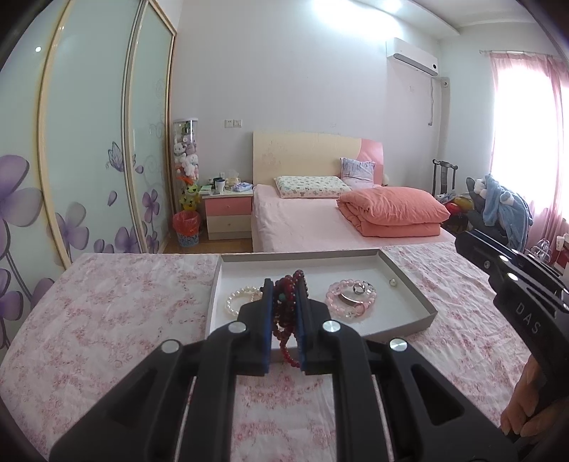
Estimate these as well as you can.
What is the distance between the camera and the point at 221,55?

I'd say 1627 mm.

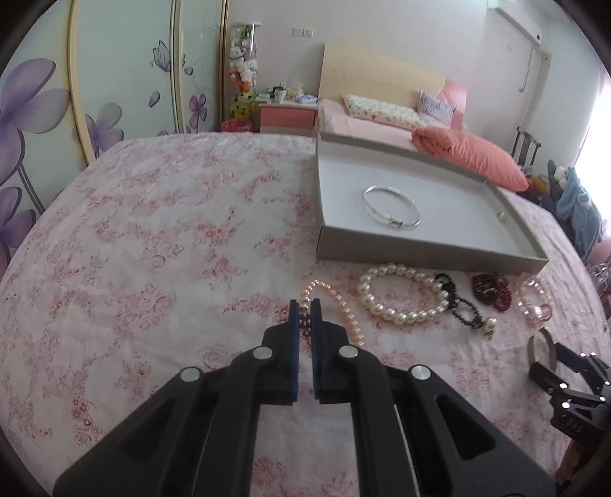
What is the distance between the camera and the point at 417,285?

I'd say 184 mm.

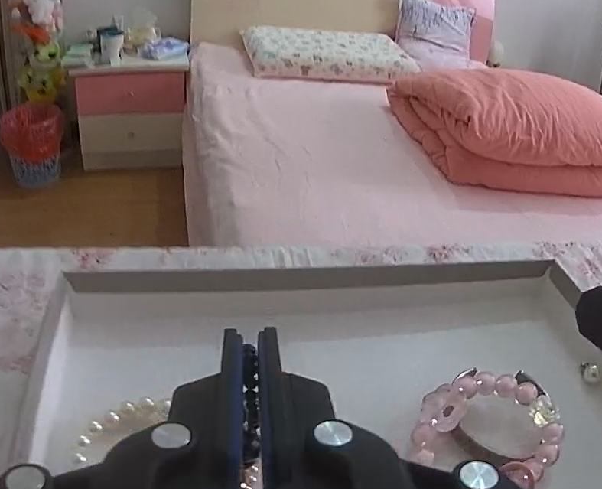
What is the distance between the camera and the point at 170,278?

I'd say 252 mm.

